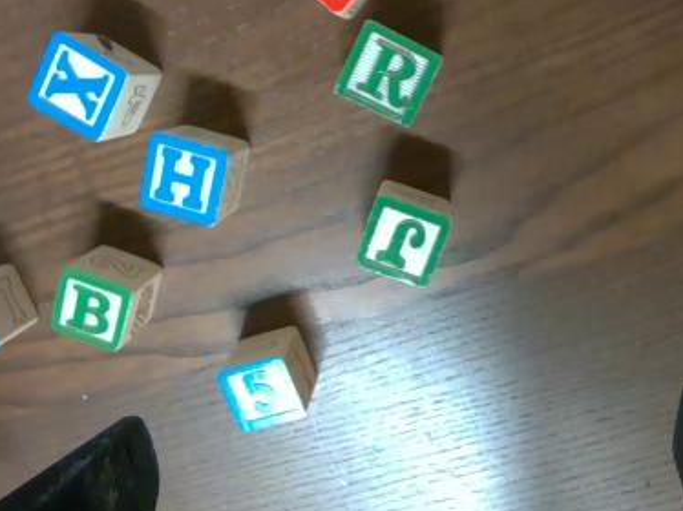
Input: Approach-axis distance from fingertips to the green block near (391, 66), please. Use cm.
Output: 14 centimeters
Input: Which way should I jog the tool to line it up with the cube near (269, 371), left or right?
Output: left
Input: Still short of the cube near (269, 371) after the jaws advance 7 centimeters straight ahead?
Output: yep
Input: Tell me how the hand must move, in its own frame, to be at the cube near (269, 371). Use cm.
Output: left by 5 centimeters, then down by 8 centimeters, then forward by 13 centimeters
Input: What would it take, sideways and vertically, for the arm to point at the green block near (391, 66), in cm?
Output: left by 0 centimeters, then up by 4 centimeters
